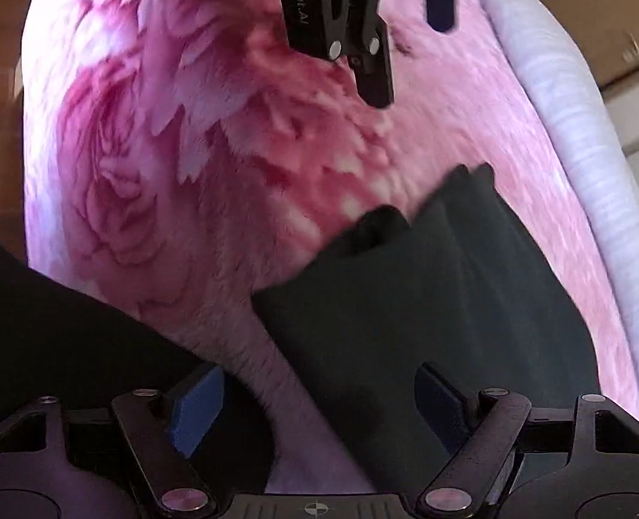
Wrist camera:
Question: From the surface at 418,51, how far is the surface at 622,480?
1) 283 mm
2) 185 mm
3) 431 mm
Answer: 3

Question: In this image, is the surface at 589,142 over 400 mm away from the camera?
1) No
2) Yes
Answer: 2

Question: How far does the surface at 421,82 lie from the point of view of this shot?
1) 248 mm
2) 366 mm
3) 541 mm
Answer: 2

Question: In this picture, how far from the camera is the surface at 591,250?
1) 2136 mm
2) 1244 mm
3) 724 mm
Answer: 3

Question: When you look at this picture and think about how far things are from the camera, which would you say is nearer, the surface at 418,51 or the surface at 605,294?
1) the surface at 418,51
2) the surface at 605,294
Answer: 1

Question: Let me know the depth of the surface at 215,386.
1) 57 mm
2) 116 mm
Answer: 2

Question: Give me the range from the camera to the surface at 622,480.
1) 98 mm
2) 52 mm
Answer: 2

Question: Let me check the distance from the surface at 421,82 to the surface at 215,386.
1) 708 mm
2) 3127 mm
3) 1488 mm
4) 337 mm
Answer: 4

